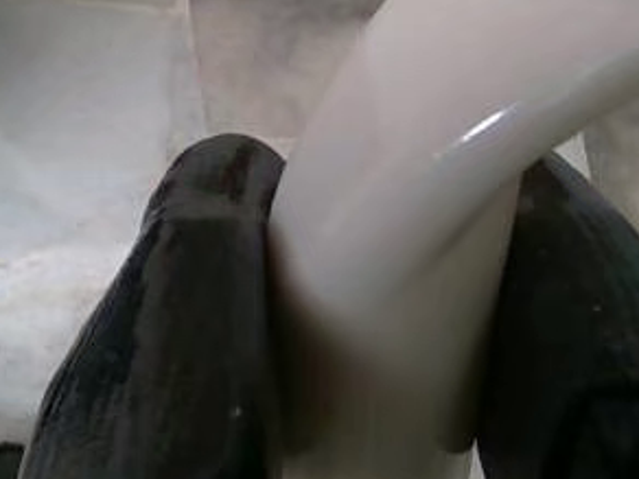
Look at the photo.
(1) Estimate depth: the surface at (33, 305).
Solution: Depth: 636 mm.
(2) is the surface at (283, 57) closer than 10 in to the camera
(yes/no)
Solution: No.
